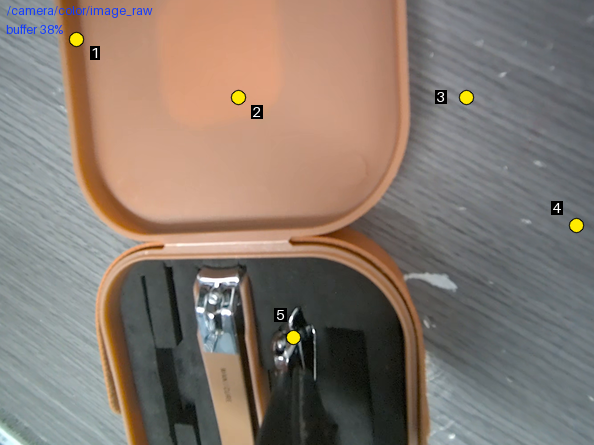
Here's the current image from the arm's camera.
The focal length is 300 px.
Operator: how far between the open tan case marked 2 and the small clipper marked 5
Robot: ~0.069 meters
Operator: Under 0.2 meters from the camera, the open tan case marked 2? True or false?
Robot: True
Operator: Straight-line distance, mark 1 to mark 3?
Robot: ~0.123 meters
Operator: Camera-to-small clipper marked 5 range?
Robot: ~0.090 meters
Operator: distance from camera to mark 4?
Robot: ~0.081 meters
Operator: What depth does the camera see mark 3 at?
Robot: ~0.081 meters
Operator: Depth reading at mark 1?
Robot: ~0.099 meters
